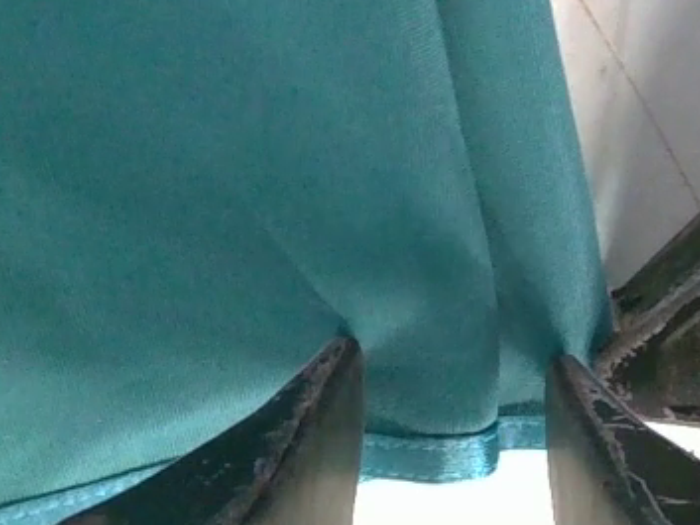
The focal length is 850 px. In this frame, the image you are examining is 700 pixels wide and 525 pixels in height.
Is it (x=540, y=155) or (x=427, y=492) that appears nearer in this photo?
(x=540, y=155)

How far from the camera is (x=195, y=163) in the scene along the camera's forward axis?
5.22 inches

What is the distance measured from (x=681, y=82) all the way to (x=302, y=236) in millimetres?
71

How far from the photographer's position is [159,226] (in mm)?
136

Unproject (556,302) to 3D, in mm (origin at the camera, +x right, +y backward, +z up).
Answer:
(35, -142, -7)

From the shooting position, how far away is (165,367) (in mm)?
145

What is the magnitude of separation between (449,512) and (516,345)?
0.050m

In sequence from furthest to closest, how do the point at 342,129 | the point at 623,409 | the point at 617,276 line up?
the point at 617,276 > the point at 342,129 > the point at 623,409

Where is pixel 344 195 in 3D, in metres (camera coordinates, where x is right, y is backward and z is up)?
(-0.001, -0.134, 0.010)

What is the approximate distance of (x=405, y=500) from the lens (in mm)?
174

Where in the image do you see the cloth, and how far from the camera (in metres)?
[10,90], 0.125 metres

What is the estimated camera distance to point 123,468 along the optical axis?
15.4 centimetres

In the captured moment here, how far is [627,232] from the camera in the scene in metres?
0.155

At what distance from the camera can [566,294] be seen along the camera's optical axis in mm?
141

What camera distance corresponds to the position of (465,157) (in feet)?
0.438

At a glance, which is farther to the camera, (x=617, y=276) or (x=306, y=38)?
(x=617, y=276)

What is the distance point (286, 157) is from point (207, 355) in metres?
0.037

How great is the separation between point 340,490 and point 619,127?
0.078m
